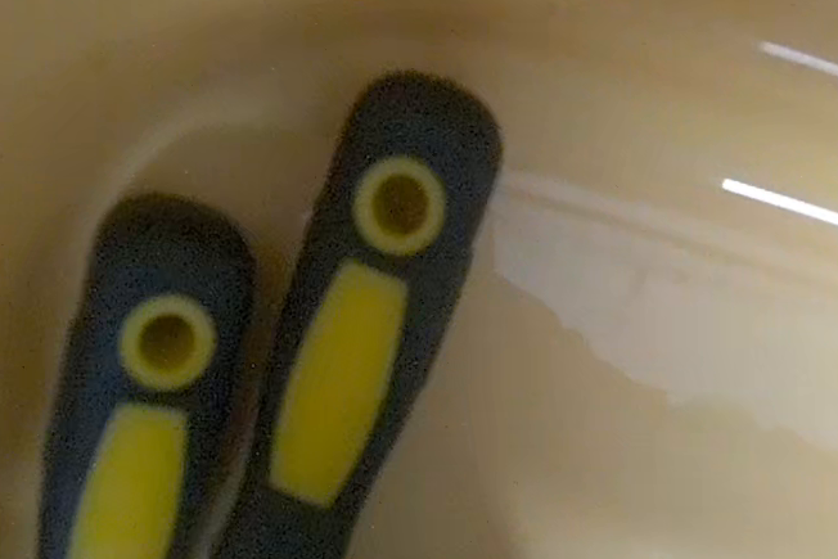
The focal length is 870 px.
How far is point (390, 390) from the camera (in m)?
0.08
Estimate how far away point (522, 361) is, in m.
0.09
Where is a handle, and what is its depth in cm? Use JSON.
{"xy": [130, 461], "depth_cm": 8.5}
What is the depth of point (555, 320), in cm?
9.3
